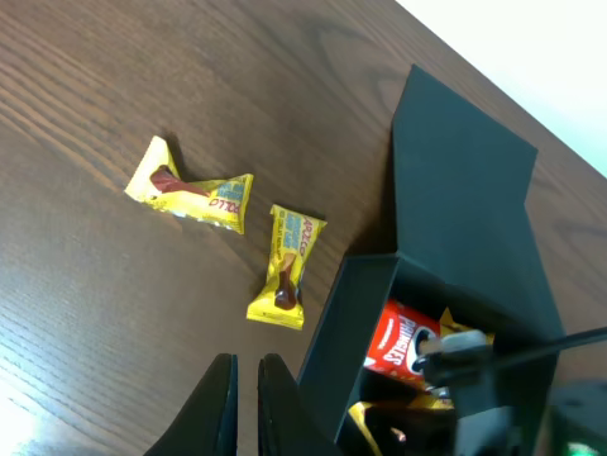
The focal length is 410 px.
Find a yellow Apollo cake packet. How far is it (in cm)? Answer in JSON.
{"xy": [210, 202], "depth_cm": 33.7}
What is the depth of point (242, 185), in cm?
35.7
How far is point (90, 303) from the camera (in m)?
0.334
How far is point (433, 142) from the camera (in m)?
0.450
